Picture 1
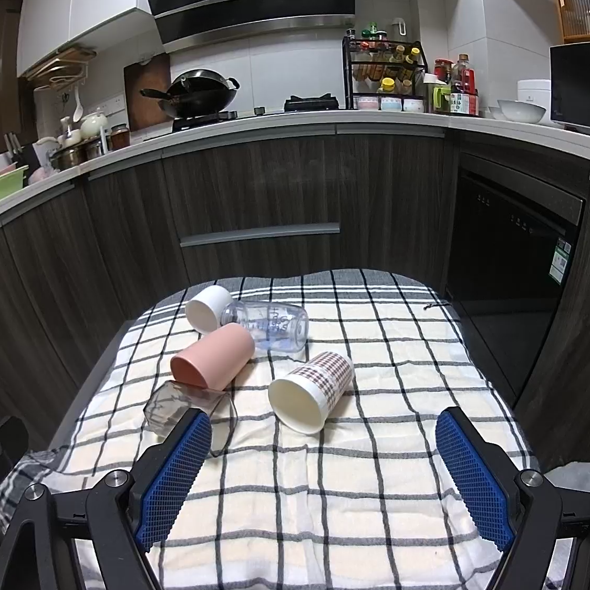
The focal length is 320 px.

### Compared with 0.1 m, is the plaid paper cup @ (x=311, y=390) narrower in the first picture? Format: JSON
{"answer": true}

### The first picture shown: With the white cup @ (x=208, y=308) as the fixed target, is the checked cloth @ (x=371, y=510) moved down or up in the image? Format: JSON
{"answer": "up"}

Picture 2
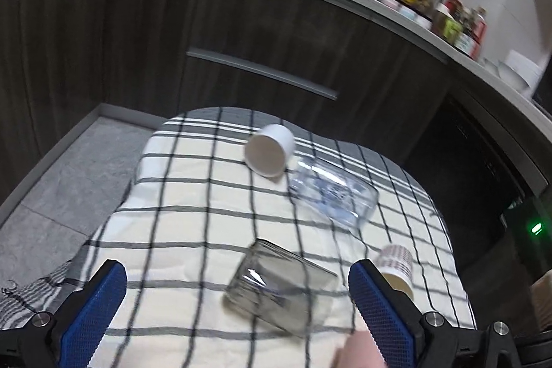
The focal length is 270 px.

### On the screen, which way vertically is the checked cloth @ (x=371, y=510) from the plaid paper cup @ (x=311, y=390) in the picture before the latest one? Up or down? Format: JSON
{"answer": "down"}

